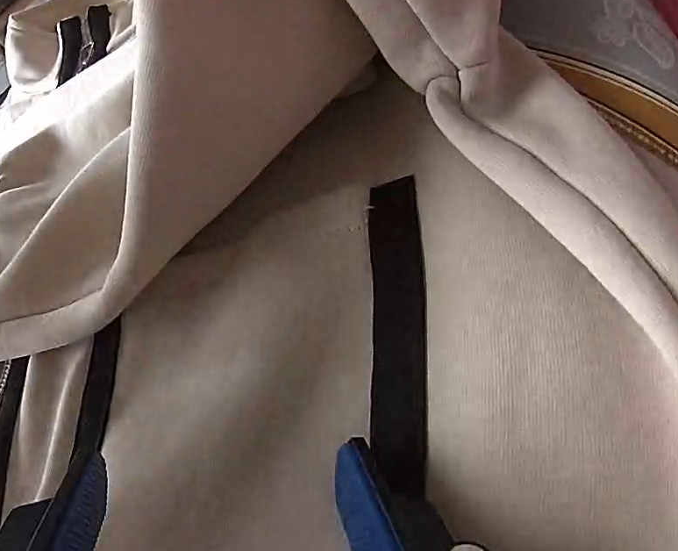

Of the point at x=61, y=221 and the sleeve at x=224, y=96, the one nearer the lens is the sleeve at x=224, y=96.
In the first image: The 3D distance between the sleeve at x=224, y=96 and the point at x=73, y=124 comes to 6 inches.
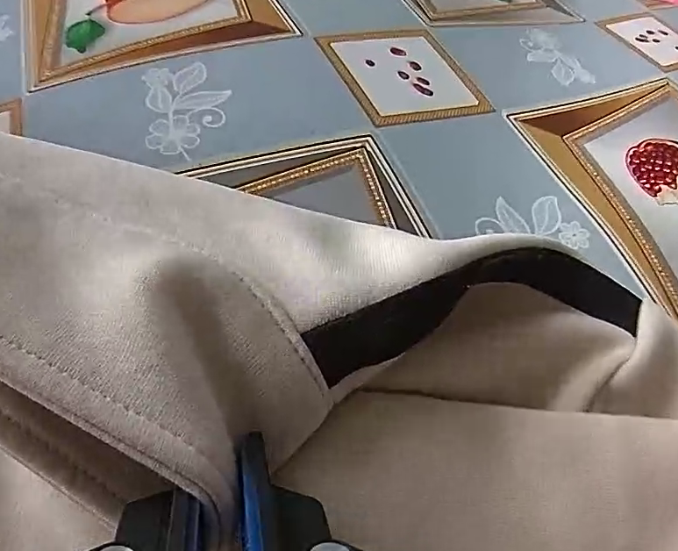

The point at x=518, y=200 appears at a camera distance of 8 inches.
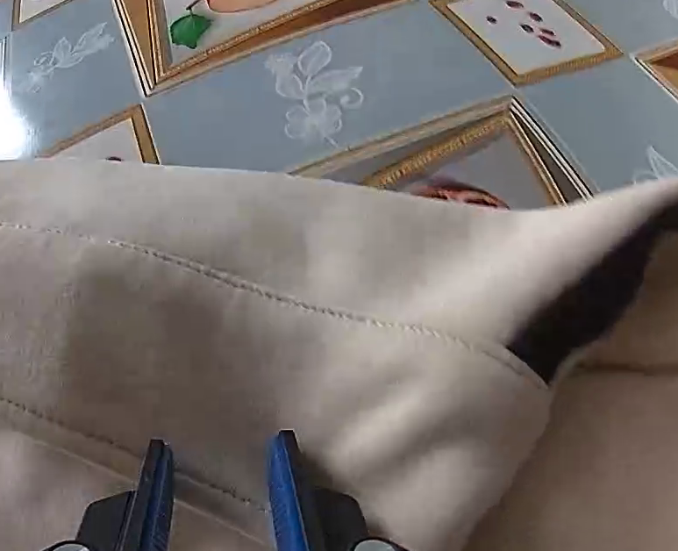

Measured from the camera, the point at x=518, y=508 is 4 inches away.
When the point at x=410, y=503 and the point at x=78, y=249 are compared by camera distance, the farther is the point at x=78, y=249.
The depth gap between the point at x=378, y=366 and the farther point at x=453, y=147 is 3 inches.
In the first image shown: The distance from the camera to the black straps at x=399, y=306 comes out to 5 inches.
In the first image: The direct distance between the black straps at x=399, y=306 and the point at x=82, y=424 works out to 4 inches.
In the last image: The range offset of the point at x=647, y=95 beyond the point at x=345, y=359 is 3 inches.
